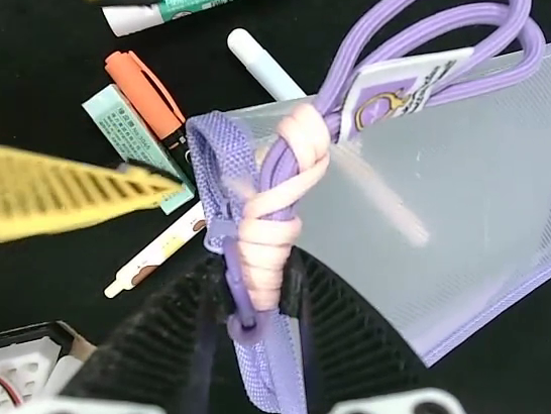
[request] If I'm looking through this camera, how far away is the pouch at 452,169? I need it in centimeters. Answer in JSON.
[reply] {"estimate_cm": 24.0}
